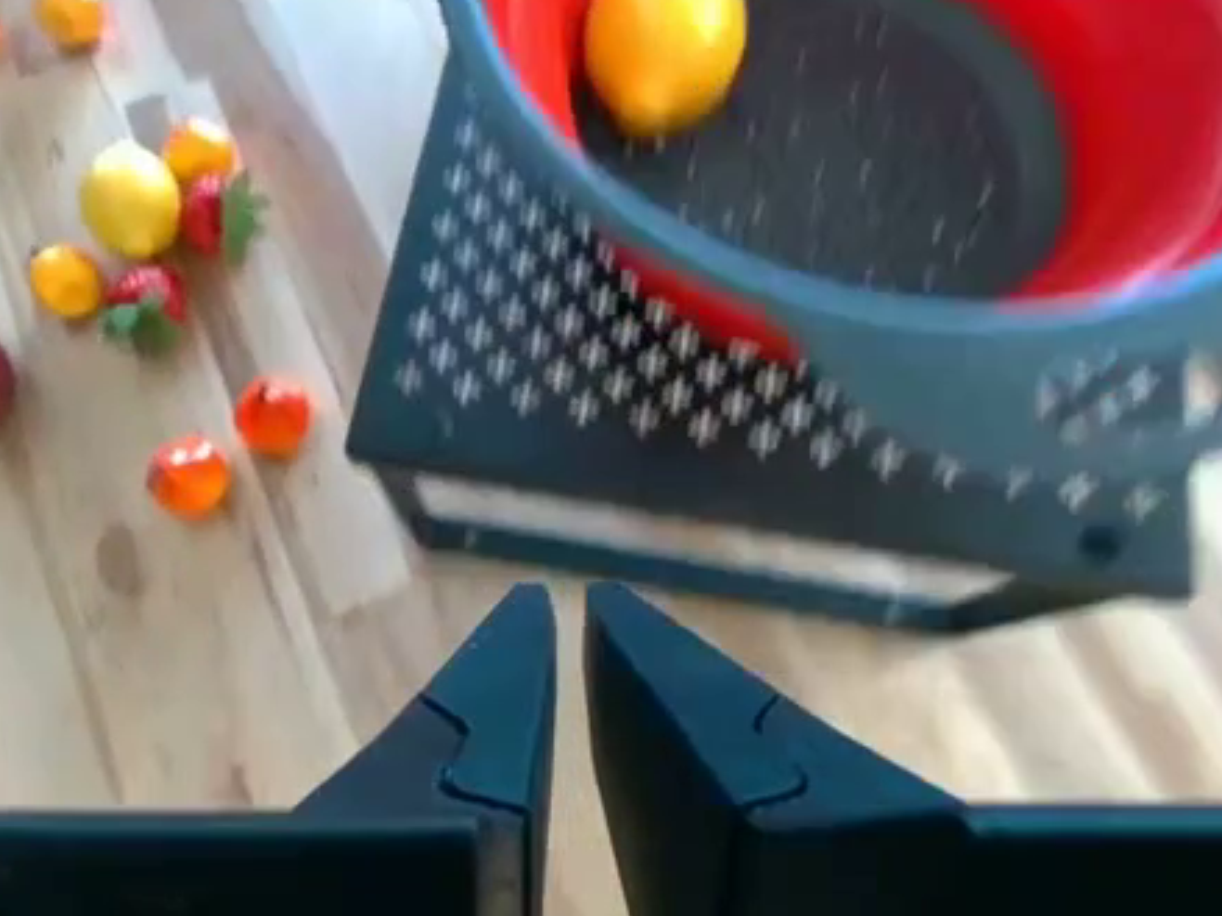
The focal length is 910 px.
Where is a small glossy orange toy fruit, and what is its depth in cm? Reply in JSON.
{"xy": [187, 469], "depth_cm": 35.6}
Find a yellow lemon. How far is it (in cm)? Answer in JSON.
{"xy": [663, 37], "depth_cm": 23.2}
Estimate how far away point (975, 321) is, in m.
0.148
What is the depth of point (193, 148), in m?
0.404
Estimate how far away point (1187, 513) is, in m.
0.221
